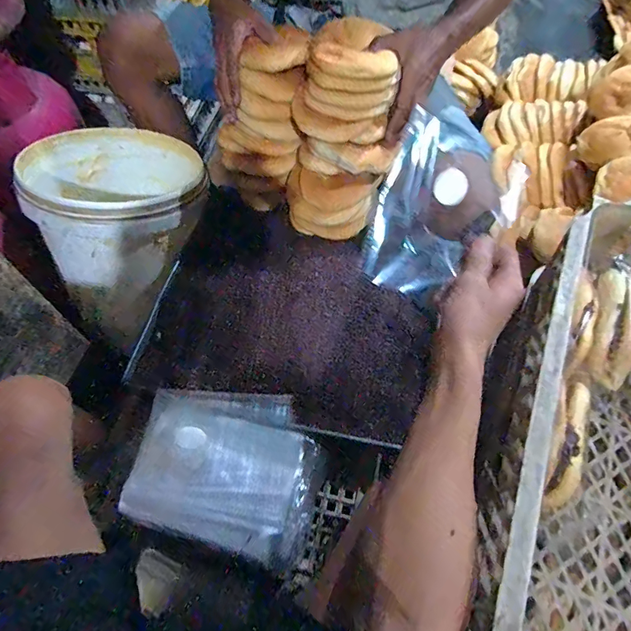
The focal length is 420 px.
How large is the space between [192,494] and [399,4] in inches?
32.08

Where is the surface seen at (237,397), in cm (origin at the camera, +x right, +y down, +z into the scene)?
(-11.6, 12.1, 61.5)

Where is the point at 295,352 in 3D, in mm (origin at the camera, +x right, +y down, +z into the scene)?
(-31, 57, 649)

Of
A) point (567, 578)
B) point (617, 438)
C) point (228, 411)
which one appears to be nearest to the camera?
point (567, 578)

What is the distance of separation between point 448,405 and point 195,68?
0.84 meters

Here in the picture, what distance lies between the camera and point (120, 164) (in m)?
0.88

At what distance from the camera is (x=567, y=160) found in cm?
95.6

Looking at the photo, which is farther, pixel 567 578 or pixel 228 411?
pixel 228 411

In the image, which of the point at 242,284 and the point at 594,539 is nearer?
the point at 594,539

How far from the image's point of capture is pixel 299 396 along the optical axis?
0.62 meters

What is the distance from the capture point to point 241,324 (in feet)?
2.19

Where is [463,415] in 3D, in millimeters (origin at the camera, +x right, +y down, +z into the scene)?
(126, 85, 354)

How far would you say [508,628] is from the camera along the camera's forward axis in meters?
0.27

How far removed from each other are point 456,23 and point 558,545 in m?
0.71

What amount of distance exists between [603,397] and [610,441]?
4.8cm

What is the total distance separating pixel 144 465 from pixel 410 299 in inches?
18.04

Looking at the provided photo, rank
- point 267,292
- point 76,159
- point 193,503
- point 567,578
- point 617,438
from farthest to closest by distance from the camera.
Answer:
1. point 76,159
2. point 267,292
3. point 193,503
4. point 617,438
5. point 567,578

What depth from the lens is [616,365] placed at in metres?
0.47

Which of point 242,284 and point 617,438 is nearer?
point 617,438

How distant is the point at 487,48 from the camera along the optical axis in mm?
1267

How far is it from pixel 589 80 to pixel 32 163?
1289 mm

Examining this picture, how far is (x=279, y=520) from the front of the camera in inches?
20.68

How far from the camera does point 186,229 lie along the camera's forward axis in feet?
2.41
